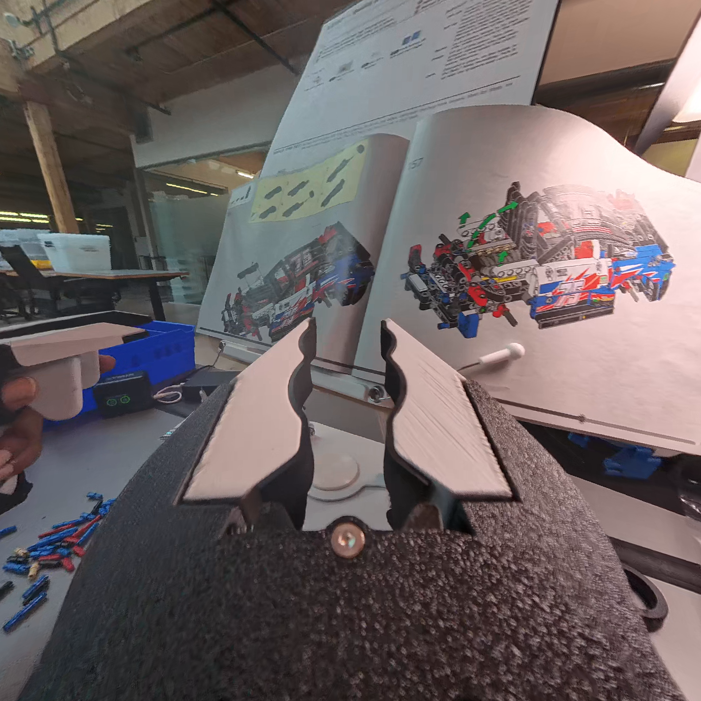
- How far away from the viewer does the spot at pixel column 503, row 98 sit?
- 20.9 cm
- How far back from the lens is the spot at pixel column 98, row 274?
- 304.2 cm
- From this vantage point, how far off is the spot at pixel column 55, row 513?
- 30.9 cm
- What depth would a depth sensor at the camera report for the spot at pixel column 307, row 42?
- 340.1 cm
- Depth check: is the spot at pixel column 29, row 405 in front of the spot at pixel column 451, row 448 from the camera's point of view? Yes or no?
- no
